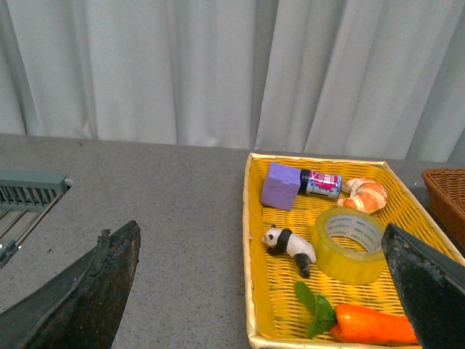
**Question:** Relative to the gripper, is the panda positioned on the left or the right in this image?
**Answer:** Right

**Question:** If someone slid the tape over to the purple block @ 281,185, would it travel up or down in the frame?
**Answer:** Up

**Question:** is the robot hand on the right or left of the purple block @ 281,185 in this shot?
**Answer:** Left

